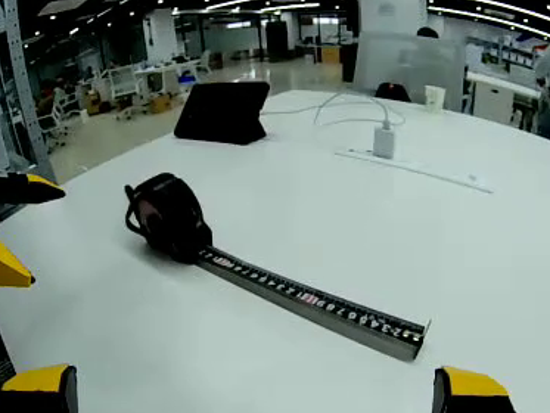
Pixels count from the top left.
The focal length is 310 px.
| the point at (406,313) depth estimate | 9.6 in. |
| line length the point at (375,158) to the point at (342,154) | 2.4 in. |
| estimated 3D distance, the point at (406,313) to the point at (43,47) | 264.0 in. |
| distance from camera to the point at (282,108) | 35.3 in. |
